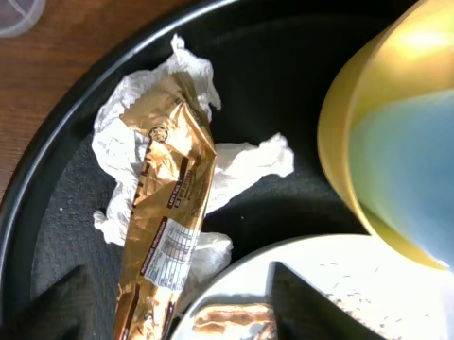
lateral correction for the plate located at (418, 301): Right 5.6 inches.
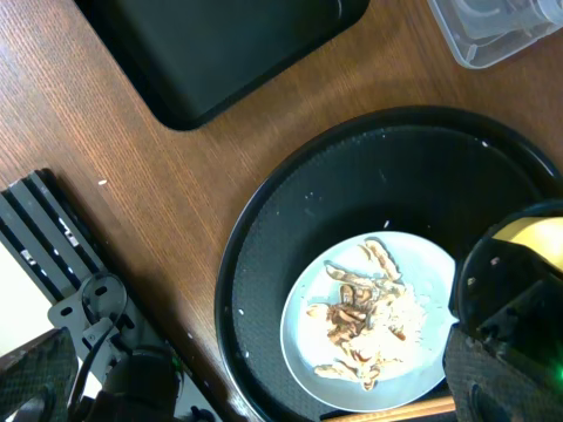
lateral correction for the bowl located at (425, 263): Right 6.1 inches.
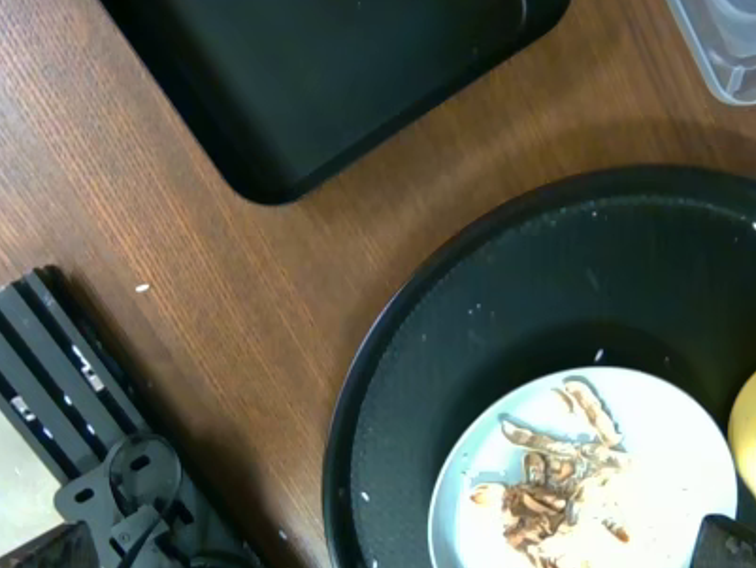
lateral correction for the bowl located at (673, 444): Right 6.5 inches.
